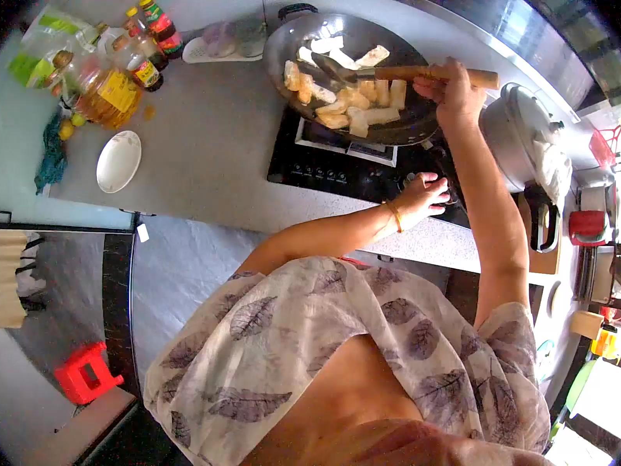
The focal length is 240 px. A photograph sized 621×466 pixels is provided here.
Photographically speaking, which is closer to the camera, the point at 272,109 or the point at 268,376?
the point at 268,376

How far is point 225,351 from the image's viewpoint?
0.166m

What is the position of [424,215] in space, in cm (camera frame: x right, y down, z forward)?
(20.5, -3.4, 40.0)

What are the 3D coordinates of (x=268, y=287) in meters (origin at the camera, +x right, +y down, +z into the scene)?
(-0.042, 0.055, 0.237)

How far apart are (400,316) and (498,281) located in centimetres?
14.6

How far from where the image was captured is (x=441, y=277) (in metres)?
1.350

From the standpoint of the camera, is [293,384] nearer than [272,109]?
Yes

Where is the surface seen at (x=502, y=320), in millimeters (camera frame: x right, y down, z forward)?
(214, 92, 188)

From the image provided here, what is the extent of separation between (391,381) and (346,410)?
4.5cm

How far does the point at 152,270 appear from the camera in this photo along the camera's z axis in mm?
1244

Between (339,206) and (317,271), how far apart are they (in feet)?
0.917

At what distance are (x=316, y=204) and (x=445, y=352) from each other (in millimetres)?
399

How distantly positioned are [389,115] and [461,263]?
414 millimetres

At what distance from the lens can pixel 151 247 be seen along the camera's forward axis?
1.261 m

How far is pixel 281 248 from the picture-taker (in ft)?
1.106

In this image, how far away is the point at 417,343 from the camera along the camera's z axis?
19.1 cm

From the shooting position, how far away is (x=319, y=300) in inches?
8.72

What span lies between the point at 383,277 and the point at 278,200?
30.6 centimetres

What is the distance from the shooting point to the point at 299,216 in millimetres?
511

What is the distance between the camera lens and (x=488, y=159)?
22.4 centimetres
